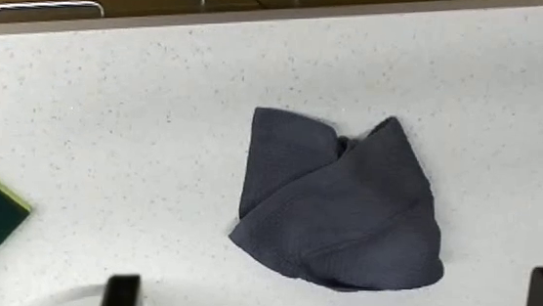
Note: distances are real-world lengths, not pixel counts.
What's the distance between pixel (x=235, y=87) and pixel (x=274, y=121)?
45 mm
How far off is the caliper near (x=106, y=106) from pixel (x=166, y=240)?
caliper not found
What's the distance from my viewpoint to pixel (x=301, y=204)?
629 mm
